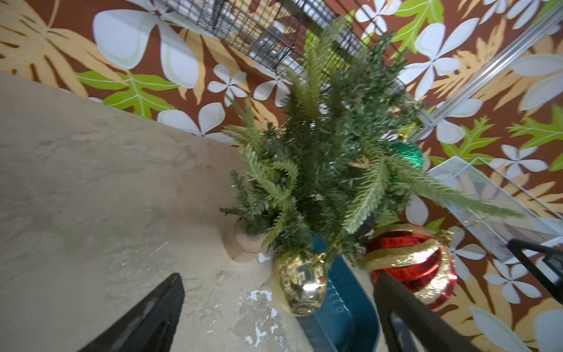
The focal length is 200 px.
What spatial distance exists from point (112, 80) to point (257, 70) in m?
0.316

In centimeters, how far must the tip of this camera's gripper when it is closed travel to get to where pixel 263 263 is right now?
35.4

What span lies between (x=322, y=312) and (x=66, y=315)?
41.7 centimetres

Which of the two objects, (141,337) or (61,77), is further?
(61,77)

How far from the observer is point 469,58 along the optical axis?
60.6cm

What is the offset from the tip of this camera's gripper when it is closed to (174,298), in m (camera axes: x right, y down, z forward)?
(-0.047, 0.001, -0.008)

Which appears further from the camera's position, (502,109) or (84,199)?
(502,109)

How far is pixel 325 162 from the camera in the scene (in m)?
0.207

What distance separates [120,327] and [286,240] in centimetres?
18.4

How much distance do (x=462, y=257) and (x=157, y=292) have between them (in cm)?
84.9

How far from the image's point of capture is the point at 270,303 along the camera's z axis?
1.245 feet

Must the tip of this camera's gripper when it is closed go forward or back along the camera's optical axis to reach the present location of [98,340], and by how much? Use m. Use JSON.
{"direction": "back", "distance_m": 0.037}

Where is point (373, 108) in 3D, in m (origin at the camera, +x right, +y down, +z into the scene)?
(0.090, -0.059, 0.191)

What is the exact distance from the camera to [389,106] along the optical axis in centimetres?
24.1

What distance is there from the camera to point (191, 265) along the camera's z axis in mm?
341

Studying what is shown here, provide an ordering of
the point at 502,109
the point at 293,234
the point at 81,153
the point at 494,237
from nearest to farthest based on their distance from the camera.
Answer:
the point at 293,234, the point at 81,153, the point at 494,237, the point at 502,109

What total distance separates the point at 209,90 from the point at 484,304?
93.8 centimetres

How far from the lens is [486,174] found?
60.9cm

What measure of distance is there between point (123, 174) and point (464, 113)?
1013mm

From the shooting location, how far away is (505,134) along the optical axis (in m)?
0.596

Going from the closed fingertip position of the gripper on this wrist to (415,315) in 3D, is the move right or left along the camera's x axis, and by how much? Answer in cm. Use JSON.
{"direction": "right", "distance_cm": 4.8}

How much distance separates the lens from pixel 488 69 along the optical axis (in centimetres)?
64.0

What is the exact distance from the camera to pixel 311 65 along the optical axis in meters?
0.193

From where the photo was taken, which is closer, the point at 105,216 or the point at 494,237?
the point at 105,216

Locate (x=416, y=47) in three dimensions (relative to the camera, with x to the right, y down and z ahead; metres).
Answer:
(0.374, -0.323, 0.539)

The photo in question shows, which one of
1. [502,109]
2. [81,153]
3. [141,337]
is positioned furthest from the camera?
[502,109]

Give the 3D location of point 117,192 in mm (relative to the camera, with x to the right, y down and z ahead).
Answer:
(-286, 31, 345)
